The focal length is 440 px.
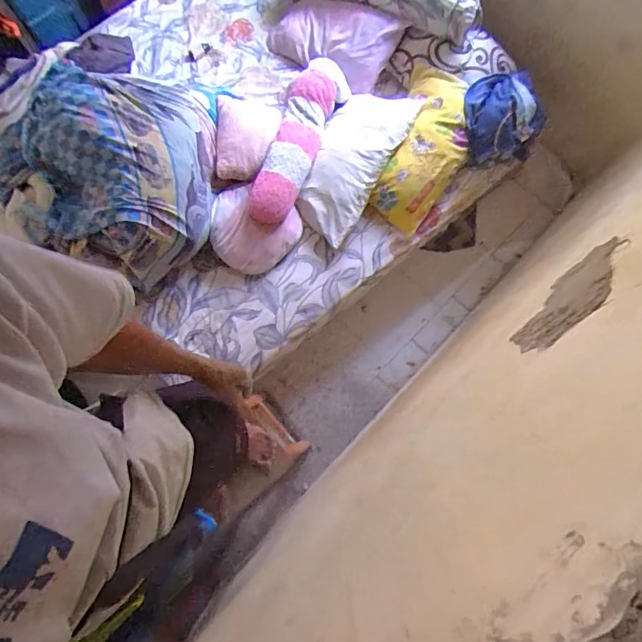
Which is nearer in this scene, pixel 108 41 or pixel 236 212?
pixel 236 212

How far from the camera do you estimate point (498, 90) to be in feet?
5.87

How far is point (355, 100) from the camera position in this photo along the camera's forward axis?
1993mm

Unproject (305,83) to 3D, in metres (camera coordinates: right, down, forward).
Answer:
(-0.067, -1.000, 1.851)

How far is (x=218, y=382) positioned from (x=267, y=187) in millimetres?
1220

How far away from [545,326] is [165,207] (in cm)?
128.8

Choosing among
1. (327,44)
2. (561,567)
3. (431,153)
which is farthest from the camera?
(327,44)

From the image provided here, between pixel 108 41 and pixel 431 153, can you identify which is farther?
pixel 108 41

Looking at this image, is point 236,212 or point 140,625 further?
point 236,212

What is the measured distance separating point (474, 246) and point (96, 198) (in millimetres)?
1779

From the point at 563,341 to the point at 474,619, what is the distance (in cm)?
47.2

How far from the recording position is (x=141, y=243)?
5.286 feet

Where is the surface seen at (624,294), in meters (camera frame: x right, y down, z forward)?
(0.433, -0.037, 0.627)

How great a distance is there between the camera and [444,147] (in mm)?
1854

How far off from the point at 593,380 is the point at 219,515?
3.835 ft

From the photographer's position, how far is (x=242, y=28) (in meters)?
2.23

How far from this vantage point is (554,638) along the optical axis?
271 millimetres

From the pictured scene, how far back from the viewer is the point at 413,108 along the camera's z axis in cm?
184.7

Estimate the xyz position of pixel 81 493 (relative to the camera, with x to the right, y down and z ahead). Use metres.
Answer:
(-0.181, 0.130, 0.332)

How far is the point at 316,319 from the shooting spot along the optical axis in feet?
6.00

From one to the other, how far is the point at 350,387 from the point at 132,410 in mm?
1640

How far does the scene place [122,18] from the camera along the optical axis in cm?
223.7

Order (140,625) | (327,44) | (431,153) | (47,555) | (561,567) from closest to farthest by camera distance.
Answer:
1. (47,555)
2. (561,567)
3. (140,625)
4. (431,153)
5. (327,44)
